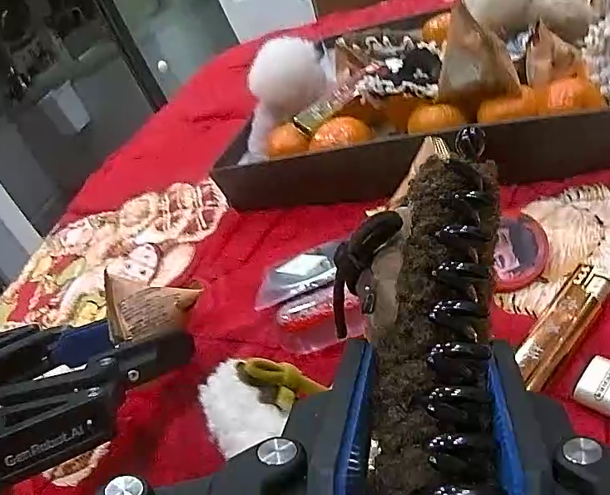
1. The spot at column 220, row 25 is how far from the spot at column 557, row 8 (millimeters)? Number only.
2208
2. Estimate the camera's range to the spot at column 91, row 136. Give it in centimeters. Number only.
280.7
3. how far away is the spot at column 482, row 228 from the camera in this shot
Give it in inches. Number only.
4.6
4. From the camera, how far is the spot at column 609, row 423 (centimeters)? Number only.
14.2
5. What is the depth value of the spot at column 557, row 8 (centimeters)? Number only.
26.5
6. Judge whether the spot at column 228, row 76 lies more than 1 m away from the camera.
no
